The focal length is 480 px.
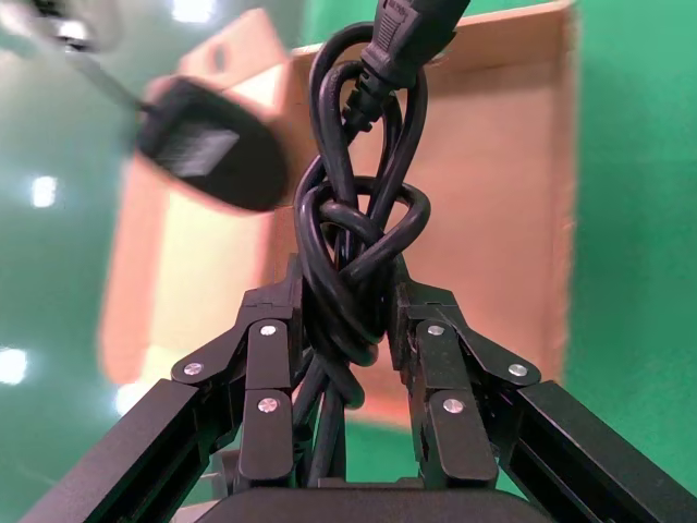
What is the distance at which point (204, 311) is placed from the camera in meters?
0.398

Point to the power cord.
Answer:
(352, 239)

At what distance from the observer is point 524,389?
104mm

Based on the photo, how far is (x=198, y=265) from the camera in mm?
409

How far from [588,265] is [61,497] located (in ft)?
0.951

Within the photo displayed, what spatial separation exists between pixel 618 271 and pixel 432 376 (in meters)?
0.227

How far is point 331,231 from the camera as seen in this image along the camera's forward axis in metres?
0.153

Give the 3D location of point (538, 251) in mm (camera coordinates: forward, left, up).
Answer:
(291, -113, 6)

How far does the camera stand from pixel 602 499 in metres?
0.085

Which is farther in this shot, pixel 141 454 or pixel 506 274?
pixel 506 274

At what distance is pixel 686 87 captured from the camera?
284 mm

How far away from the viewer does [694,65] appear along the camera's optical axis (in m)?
0.284

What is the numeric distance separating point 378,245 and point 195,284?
0.305 meters

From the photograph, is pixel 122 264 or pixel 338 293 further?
pixel 122 264

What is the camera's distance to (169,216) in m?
0.433

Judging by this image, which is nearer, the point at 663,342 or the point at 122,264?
the point at 663,342

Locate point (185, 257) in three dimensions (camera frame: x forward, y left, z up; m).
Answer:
(0.417, 0.146, 0.003)

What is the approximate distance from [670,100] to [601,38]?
0.057m
